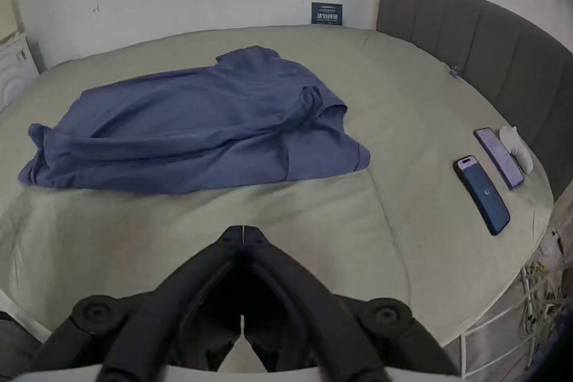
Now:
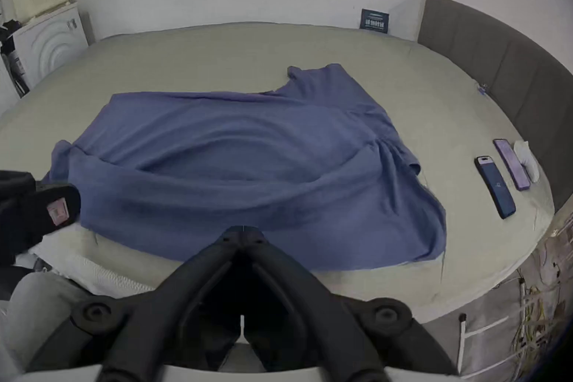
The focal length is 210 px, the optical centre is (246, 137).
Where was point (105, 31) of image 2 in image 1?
[54, 59]
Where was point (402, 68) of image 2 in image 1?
[356, 61]
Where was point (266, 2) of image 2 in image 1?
[208, 9]
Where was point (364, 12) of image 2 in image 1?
[314, 5]
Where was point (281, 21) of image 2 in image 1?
[226, 27]
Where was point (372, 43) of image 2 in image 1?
[323, 37]
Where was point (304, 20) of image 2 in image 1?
[250, 23]
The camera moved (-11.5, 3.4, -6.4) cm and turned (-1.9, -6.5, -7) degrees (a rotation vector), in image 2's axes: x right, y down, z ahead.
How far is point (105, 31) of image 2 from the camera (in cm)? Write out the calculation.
Same point in image 1: (54, 59)
Lens distortion: too large to triangulate
Depth ≈ 119.3 cm
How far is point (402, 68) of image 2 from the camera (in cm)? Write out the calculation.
Same point in image 1: (356, 61)
Lens distortion: too large to triangulate
Depth ≈ 53.9 cm
